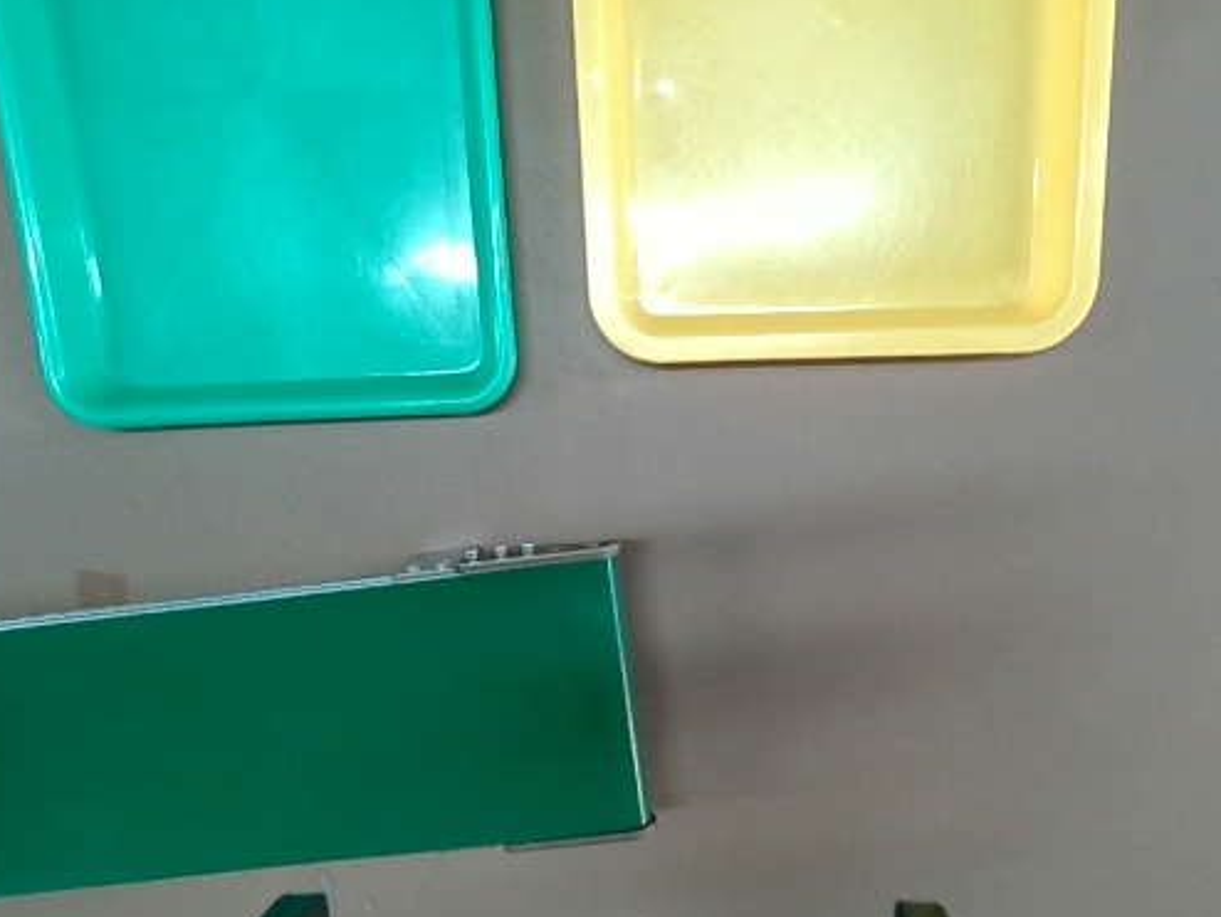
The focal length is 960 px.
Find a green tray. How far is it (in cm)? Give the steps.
Position in the image: (258, 164)
Edge pixels: (12, 206), (499, 185)
Size in pixels = √((499 − 12)² + (206 − 185)²) = 487 px
True size ≈ 24.9 cm
Depth = focal length × true size ÷ size in pixels = 960 × 24.9 ÷ 487 = 49.1 cm
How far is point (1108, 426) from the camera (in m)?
0.539
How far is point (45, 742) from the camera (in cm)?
50.0
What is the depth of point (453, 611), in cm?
48.6
